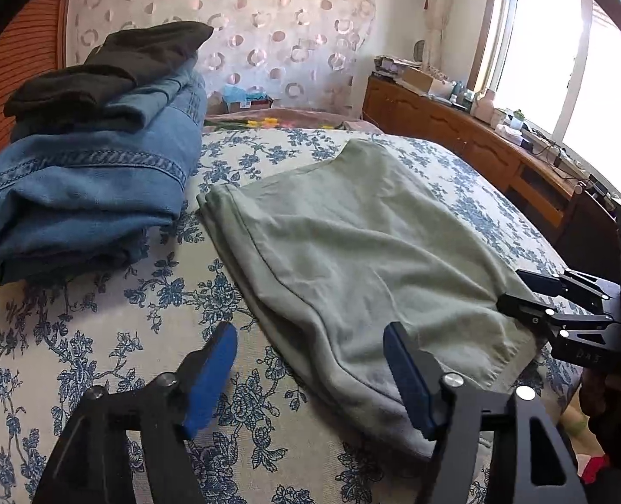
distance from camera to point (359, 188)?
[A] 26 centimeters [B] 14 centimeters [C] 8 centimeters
A
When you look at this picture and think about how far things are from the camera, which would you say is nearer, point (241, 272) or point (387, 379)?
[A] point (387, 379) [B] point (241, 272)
A
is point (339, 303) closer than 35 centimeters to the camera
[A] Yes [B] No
A
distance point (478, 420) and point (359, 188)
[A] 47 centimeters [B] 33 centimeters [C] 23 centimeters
C
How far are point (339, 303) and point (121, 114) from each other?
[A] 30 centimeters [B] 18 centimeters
B
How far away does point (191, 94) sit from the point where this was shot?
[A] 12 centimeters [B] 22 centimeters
B
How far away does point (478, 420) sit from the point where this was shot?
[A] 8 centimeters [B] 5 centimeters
B
